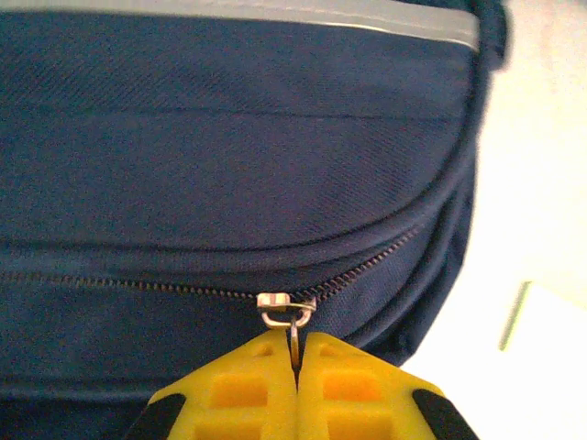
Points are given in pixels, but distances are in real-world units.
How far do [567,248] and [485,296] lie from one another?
0.075 meters

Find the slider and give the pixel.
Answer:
(286, 302)

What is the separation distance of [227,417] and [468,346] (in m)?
0.220

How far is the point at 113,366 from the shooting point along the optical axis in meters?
0.167

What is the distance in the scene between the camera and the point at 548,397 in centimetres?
24.6

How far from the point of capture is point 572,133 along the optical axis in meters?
0.258

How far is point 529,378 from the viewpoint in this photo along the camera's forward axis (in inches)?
9.57

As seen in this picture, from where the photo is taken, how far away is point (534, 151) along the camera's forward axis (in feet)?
0.823

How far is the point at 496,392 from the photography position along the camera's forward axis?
0.238 m

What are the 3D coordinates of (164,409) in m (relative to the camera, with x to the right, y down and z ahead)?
(-0.022, 0.032, 0.061)

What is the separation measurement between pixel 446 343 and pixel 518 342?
5.5 centimetres

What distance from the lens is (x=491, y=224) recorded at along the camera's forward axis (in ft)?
0.791

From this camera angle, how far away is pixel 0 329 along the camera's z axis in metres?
0.154

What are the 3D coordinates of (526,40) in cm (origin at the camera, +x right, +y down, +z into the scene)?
(16.4, -12.7, 25.3)

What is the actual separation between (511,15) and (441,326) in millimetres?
222
